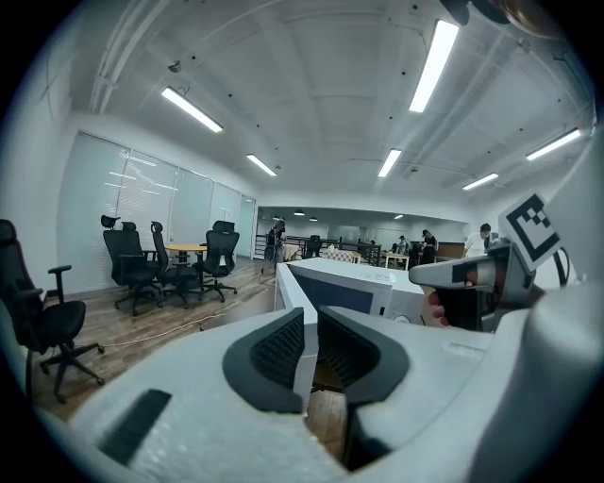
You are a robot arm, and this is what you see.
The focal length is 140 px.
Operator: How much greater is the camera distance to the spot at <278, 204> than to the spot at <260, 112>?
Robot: Taking the spot at <260, 112> as the reference, the spot at <278, 204> is farther away by 9.0ft.
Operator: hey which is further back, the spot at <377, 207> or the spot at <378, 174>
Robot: Of the pair the spot at <377, 207> and the spot at <378, 174>, the one farther out is the spot at <377, 207>.
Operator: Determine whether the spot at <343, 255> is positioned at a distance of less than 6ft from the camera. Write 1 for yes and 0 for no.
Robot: 0
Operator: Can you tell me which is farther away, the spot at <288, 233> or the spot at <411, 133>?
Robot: As for the spot at <288, 233> and the spot at <411, 133>, the farther away is the spot at <288, 233>.
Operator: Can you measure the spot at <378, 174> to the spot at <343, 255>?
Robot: The spot at <378, 174> and the spot at <343, 255> are 7.4ft apart.
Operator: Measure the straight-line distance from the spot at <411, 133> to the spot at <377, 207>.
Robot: As the crow flies, the spot at <411, 133> to the spot at <377, 207> is 8.1ft.
